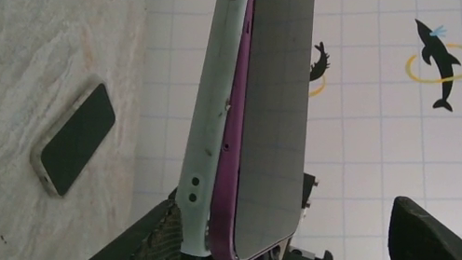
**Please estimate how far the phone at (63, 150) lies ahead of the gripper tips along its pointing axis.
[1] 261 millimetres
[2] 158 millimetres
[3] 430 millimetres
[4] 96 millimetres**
[1]

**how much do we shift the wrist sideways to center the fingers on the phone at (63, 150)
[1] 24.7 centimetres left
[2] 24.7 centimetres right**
[1]

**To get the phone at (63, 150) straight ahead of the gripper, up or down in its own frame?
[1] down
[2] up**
[1]

